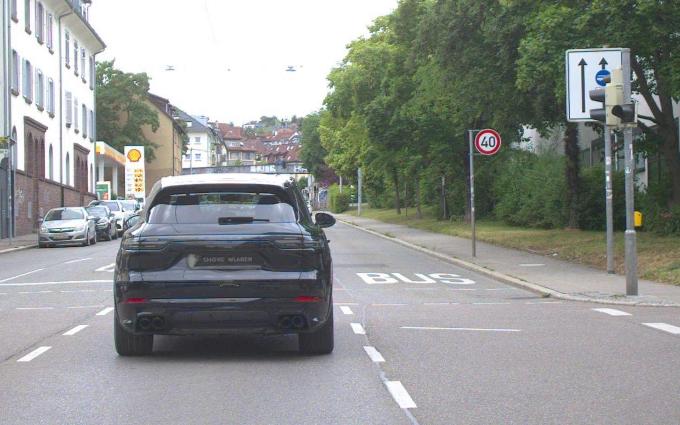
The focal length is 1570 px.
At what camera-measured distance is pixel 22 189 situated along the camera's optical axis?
62.4 metres

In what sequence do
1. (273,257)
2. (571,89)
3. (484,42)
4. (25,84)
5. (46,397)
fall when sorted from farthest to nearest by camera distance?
(25,84), (484,42), (571,89), (273,257), (46,397)

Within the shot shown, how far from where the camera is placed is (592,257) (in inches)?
1298

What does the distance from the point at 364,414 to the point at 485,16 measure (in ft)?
106

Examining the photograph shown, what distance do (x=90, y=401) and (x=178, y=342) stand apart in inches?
91.6

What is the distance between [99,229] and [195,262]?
42.2 m

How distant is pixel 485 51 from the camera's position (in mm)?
41299

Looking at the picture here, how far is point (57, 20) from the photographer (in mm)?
72913

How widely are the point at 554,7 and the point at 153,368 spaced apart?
21091 mm

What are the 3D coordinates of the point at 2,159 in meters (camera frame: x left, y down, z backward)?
(12.55, -1.97, -58.16)

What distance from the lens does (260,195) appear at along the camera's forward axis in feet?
43.9

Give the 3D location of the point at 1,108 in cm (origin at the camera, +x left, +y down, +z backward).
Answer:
(1271, -387, -5882)

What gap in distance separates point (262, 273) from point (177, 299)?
29.3 inches

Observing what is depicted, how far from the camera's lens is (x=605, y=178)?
1867 inches

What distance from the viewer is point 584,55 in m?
27.7

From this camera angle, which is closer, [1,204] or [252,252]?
[252,252]

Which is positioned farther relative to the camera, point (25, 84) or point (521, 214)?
point (25, 84)

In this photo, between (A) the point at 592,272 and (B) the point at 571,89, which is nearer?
(A) the point at 592,272

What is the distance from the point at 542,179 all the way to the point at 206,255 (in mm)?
41408

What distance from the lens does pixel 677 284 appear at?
2498cm

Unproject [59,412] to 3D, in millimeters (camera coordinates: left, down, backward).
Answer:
(1907, 1353, -10707)

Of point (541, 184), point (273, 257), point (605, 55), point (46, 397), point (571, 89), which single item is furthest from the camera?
point (541, 184)

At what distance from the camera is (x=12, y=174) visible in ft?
198
